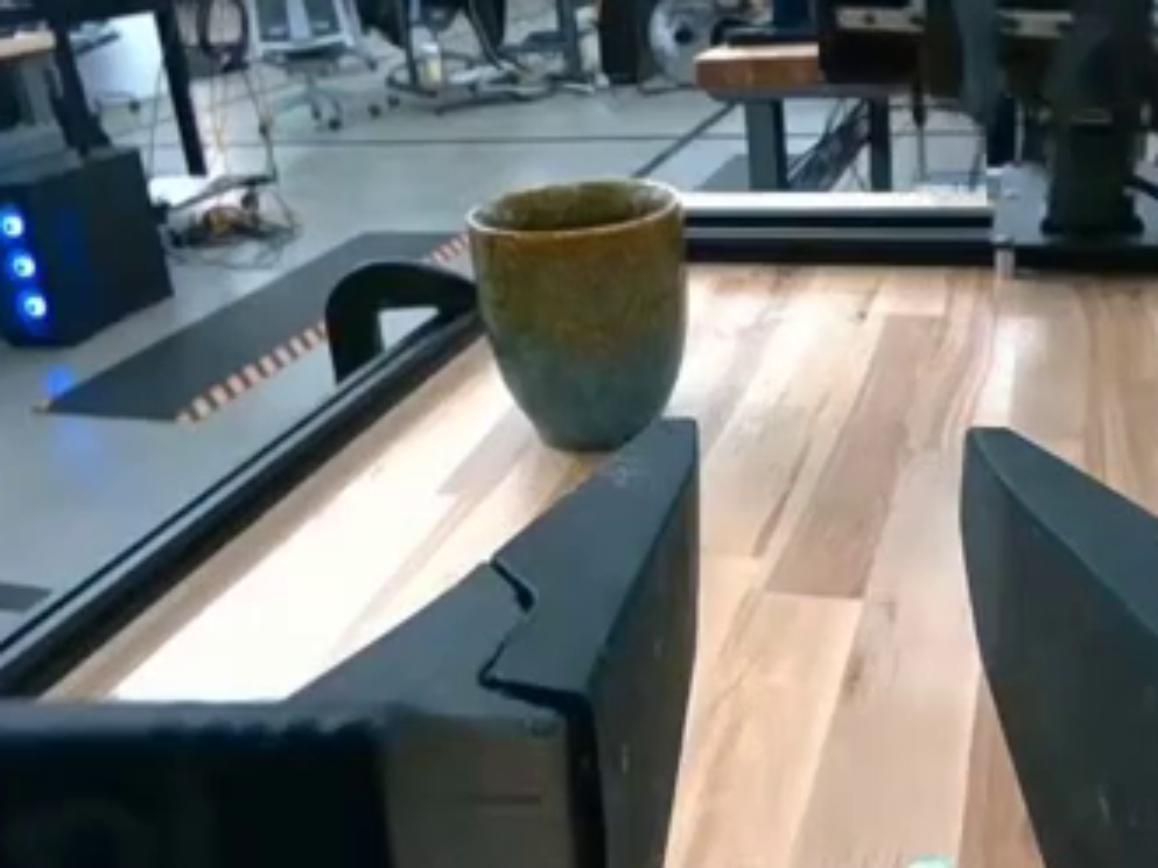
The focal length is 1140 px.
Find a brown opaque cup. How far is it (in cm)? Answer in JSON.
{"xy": [575, 243], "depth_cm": 49.9}
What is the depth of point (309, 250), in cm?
389.1
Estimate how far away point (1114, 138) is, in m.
0.712
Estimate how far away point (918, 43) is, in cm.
48.7
